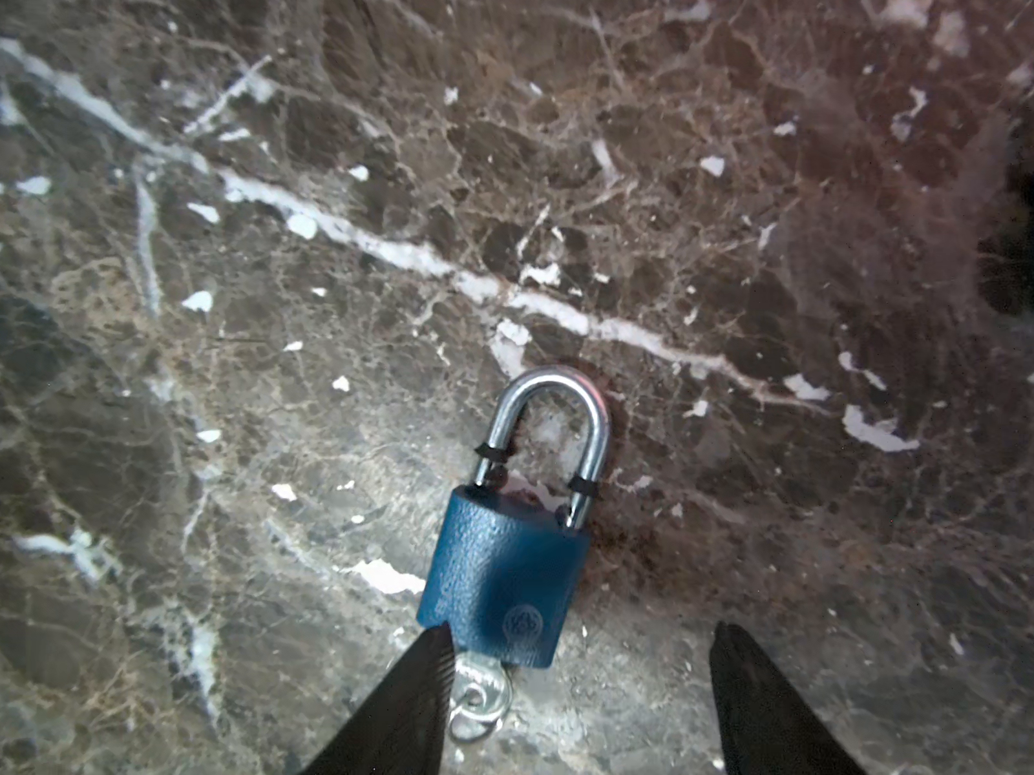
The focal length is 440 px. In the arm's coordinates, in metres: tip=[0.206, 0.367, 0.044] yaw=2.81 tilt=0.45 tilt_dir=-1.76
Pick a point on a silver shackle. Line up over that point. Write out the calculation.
Silver shackle: pixel (547, 378)
Going straight down, the gripper lands at: (580, 591)
Gap right in the image ≈ -0.008 m
Gap up in the image ≈ 0.057 m
Image right, in the arm's axes = (cos(yaw), sin(yaw)) = (cos(2.81), sin(2.81)) = (-0.946, 0.326)
Image up, in the arm's axes = (-sin(yaw), cos(yaw)) = (-0.326, -0.946)
Move = gap right × image right + gap up × image up = -0.008 × (-0.946, 0.326) + 0.057 × (-0.326, -0.946) = (-0.011, -0.057) m
Target = tip + move = (0.206, 0.367) + (-0.011, -0.057) = (0.195, 0.310) m
Length of the move = √((-0.011)² + (-0.057)²) = 0.058 m
Lined up before the move (within 0.02 m)? 0.058 ≥ 0.02, so no
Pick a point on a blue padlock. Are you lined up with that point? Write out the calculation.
Blue padlock: pixel (508, 555)
Going straight down, the gripper lands at: (580, 591)
Gap right in the image ≈ -0.017 m
Gap up in the image ≈ 0.014 m
Image right, in the arm's axes = (cos(yaw), sin(yaw)) = (cos(2.81), sin(2.81)) = (-0.946, 0.326)
Image up, in the arm's axes = (-sin(yaw), cos(yaw)) = (-0.326, -0.946)
Move = gap right × image right + gap up × image up = -0.017 × (-0.946, 0.326) + 0.014 × (-0.326, -0.946) = (0.012, -0.019) m
Target = tip + move = (0.206, 0.367) + (0.012, -0.019) = (0.218, 0.348) m
Length of the move = √(0.012² + (-0.019)²) = 0.022 m
Lined up (within 0.02 m)? 0.022 ≥ 0.02, so no
